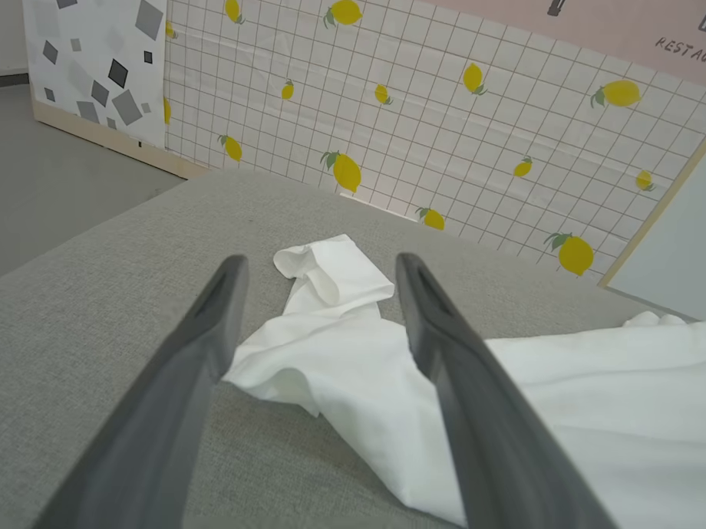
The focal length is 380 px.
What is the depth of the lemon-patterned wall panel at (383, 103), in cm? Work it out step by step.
Actual size ≈ 123.7 cm
Edge pixels: (167, 39), (667, 188)
Size in pixels = √((667 - 167)² + (188 - 39)²) = 522 px
Depth = focal length × actual size / size in pixels = 380 × 123.7 / 522 = 90.0 cm
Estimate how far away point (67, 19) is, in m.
1.064
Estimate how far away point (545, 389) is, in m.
0.252
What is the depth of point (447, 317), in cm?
8.5
